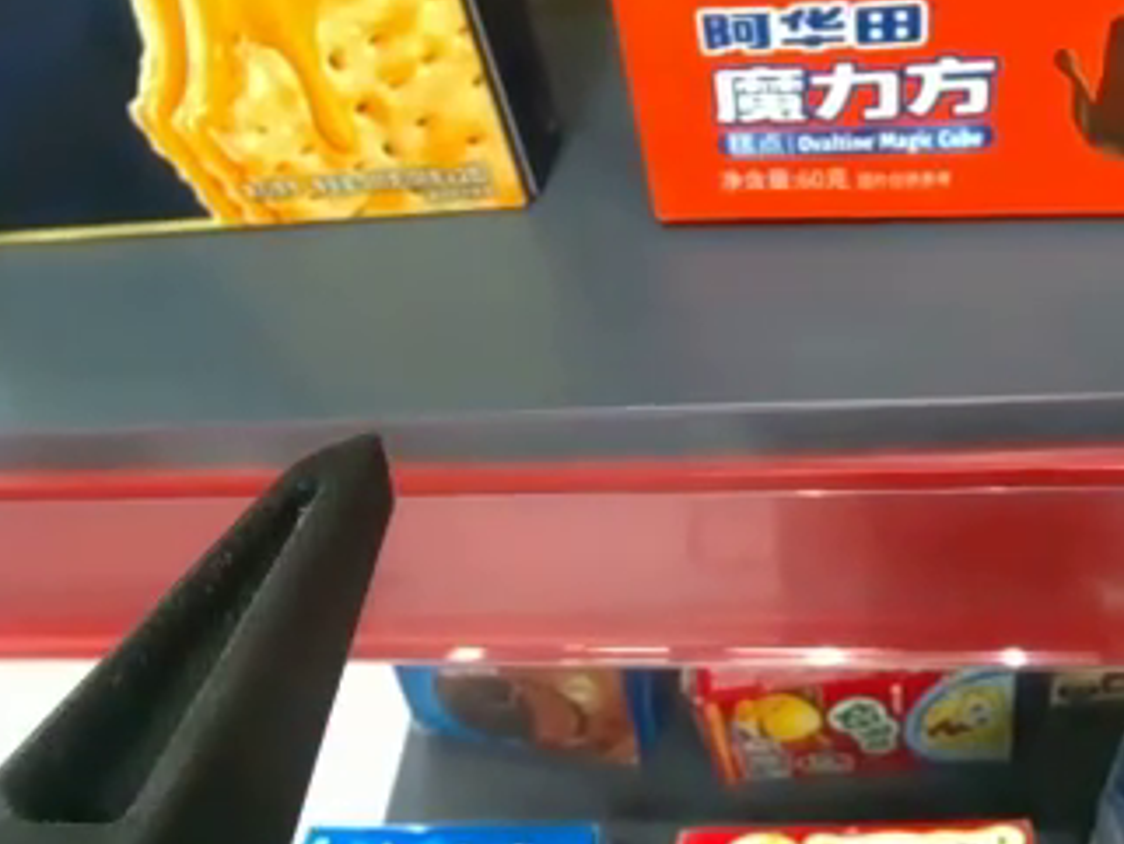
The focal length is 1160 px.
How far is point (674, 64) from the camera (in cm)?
20.6
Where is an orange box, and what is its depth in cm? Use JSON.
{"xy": [898, 61], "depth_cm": 20.3}
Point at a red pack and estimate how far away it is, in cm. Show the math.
Position in the image: (789, 719)
Edge pixels: (702, 724), (1010, 724)
Size in the image = 1010 − 702 = 308 px
Real size ≈ 14.7 cm
Depth = focal length × real size / size in the image = 1160 × 14.7 / 308 = 55.4 cm
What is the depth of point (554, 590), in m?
0.21
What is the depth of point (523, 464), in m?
0.21
